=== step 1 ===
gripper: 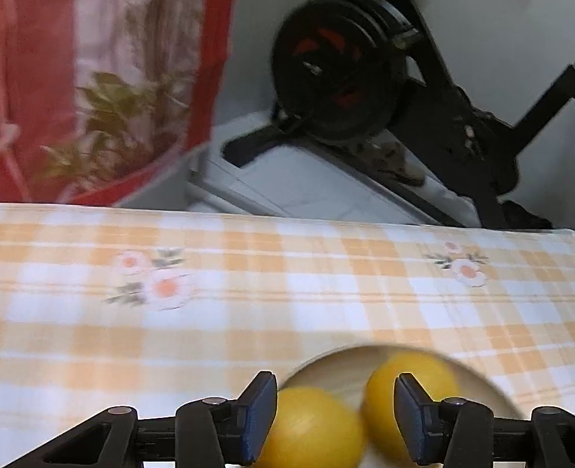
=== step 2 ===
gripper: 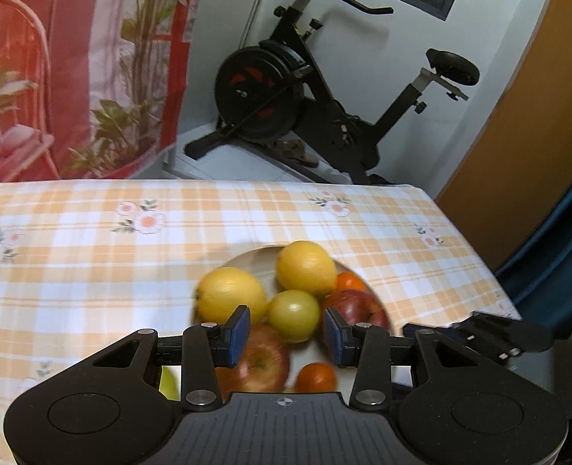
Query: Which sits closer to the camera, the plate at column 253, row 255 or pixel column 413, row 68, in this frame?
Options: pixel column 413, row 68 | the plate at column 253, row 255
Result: the plate at column 253, row 255
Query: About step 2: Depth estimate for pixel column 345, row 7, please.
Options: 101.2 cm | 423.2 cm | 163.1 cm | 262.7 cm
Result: 101.2 cm
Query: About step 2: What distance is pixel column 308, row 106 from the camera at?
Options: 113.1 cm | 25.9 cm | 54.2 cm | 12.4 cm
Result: 113.1 cm
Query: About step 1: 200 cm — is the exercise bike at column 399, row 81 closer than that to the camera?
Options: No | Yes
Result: Yes
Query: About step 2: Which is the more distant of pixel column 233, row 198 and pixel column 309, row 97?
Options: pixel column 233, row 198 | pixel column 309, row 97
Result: pixel column 309, row 97
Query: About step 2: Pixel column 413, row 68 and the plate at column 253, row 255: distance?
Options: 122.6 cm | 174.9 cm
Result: 122.6 cm
